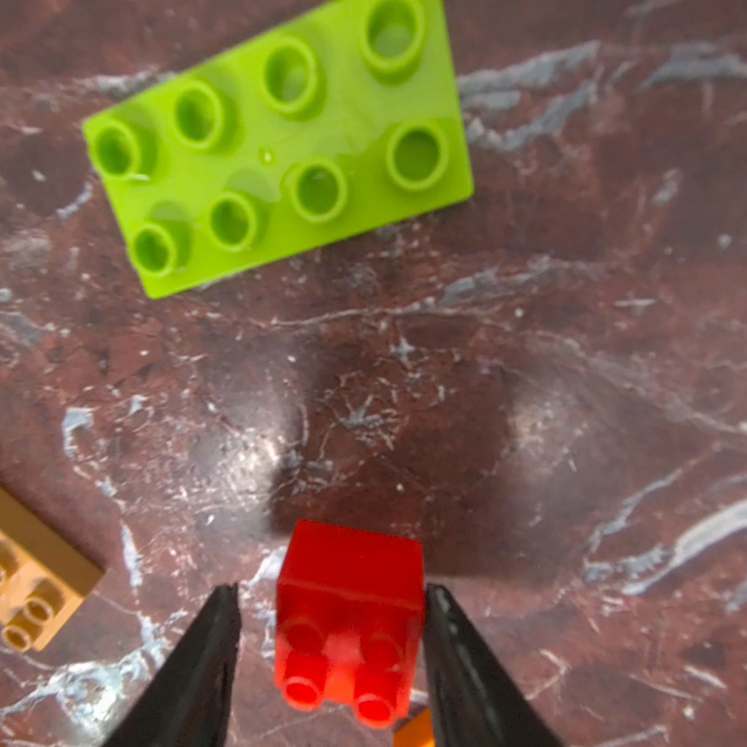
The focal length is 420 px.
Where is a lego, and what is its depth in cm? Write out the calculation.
Pixel: (302, 141)
Opposite edges: (108, 194), (455, 82)
Apparent size = √((455 - 108)² + (194 - 82)²) = 365 px
Actual size ≈ 6.3 cm
Depth = focal length × actual size / apparent size = 420 × 6.3 / 365 = 7.2 cm
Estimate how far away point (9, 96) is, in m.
0.087
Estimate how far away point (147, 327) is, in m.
0.098
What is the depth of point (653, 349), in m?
0.080
